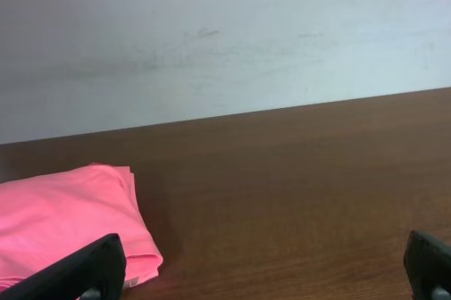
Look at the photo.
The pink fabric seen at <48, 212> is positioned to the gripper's left.
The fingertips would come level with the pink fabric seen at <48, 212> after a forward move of 14.5 cm.
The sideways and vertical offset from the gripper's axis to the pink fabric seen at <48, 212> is 20.7 cm to the left and 10.6 cm down.
